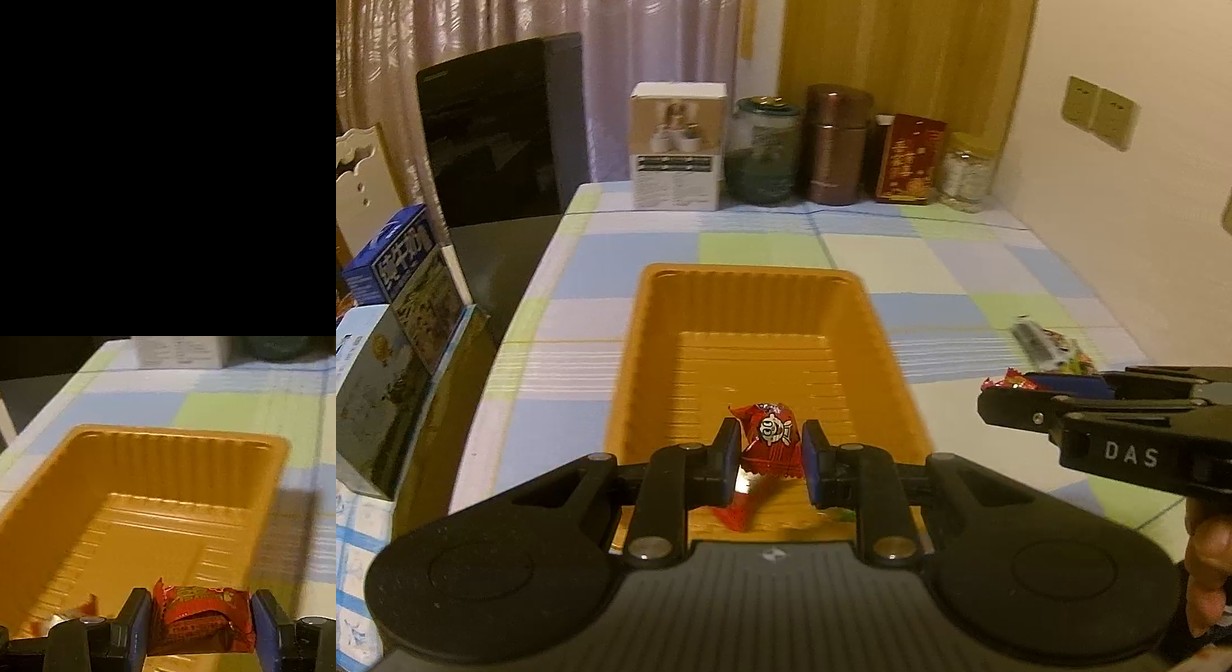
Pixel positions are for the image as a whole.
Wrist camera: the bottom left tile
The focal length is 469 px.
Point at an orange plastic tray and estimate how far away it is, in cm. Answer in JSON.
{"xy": [177, 446], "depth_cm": 41.9}
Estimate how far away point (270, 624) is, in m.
0.108
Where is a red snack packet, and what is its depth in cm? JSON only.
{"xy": [202, 615], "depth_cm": 13.3}
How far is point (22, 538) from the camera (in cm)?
37.1
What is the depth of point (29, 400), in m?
1.048
